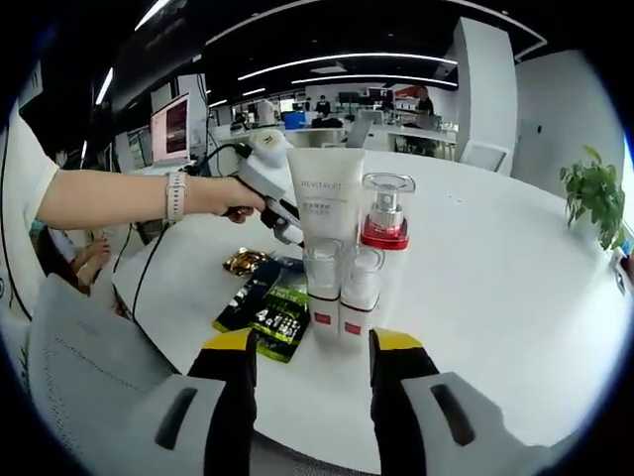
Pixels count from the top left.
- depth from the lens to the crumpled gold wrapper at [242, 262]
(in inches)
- Approx. 13.3 inches.
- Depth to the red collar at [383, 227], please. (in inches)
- Approx. 5.9 inches.
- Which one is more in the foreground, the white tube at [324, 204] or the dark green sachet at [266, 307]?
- The white tube.
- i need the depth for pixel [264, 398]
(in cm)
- Approx. 15.8 centimeters.
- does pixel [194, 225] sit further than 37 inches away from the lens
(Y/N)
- N.
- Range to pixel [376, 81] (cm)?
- Approx. 429.3 centimeters.
